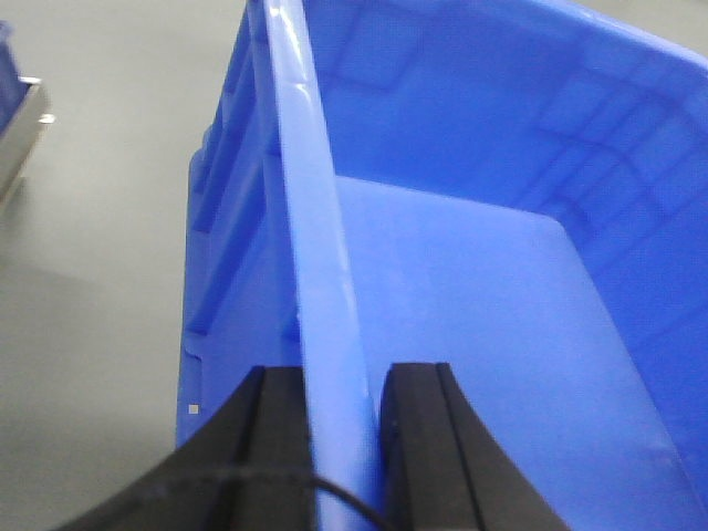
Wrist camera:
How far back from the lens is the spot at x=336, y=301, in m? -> 0.108 metres.
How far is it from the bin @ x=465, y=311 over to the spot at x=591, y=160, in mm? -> 157 millimetres.
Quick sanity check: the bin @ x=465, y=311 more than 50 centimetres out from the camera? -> No.
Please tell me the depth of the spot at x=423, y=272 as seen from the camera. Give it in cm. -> 38.0 centimetres.
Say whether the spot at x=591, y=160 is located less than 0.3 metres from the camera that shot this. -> No.
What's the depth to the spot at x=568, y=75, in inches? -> 13.7 inches.
